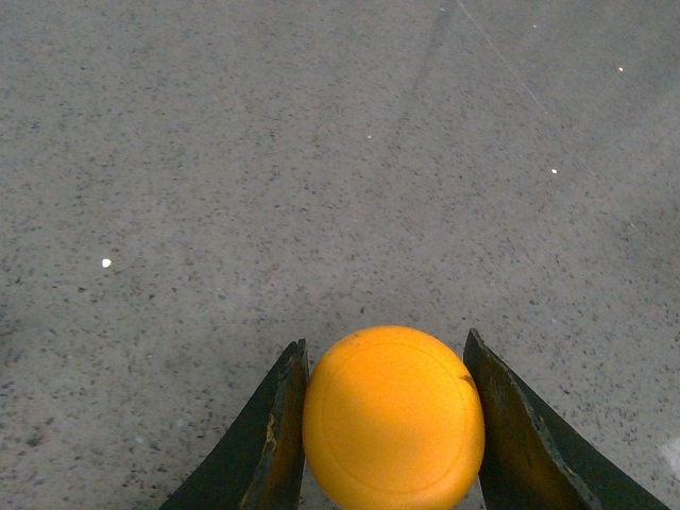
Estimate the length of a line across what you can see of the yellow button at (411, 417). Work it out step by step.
Real size ≈ 3.5 cm
Edges: (303, 417), (481, 417)
Apparent size = 481 - 303 = 178 px
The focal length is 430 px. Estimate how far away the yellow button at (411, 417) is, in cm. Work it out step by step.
Depth = focal length * real size / apparent size = 430 * 3.5 / 178 = 8.5 cm
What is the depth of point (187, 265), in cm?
20.8
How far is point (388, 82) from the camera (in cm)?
32.3
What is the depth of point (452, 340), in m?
0.21
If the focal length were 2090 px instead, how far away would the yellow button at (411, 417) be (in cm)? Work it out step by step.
Depth = focal length * real size / apparent size = 2090 * 3.5 / 178 = 41.1 cm
